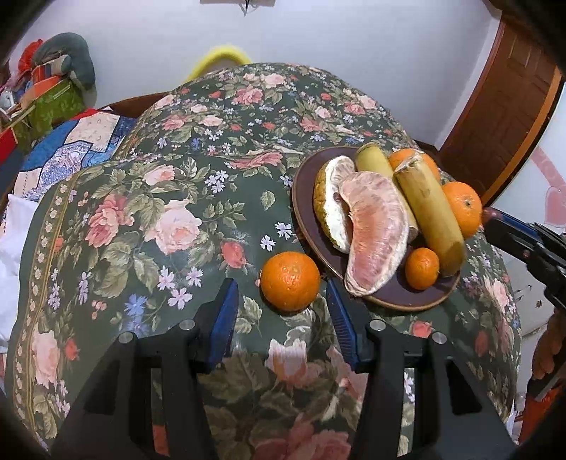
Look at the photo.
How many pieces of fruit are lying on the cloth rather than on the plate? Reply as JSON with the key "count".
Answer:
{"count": 1}
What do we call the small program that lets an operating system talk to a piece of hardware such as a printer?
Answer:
A device driver
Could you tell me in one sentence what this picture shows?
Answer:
A black gripper reaches over a dark floral tablecloth towards a small orange fruit, with a brown plate of mixed fruit beside it.
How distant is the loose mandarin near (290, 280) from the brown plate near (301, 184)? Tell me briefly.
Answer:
96 millimetres
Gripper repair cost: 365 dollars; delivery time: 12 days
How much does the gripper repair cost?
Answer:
365 dollars
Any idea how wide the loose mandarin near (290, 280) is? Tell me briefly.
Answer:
About 36 millimetres, judging by the image.
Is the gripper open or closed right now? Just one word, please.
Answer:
Open
